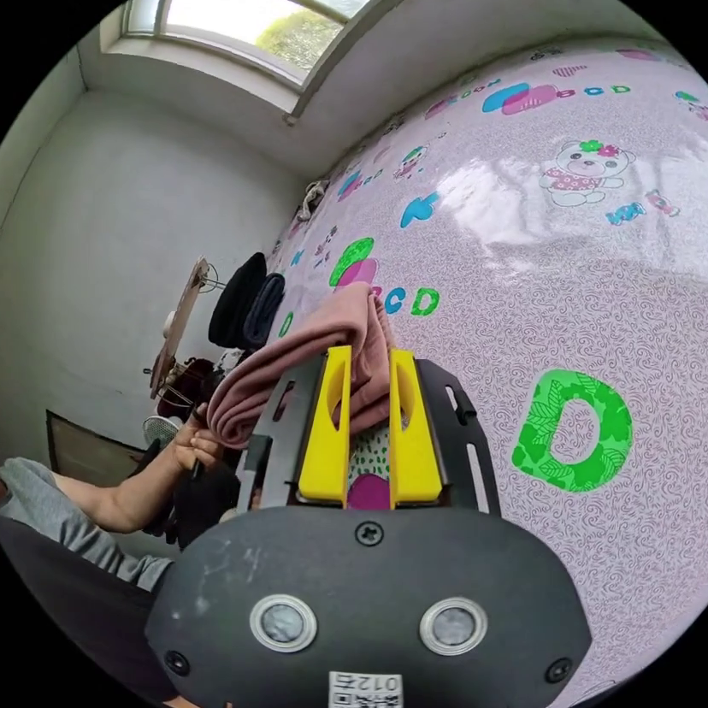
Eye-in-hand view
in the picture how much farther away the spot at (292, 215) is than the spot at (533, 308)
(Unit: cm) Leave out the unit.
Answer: 149.3
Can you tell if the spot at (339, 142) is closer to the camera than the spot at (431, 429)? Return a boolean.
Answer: false
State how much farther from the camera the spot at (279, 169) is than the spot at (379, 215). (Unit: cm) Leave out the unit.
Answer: 100.7
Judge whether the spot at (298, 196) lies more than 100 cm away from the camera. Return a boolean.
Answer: true
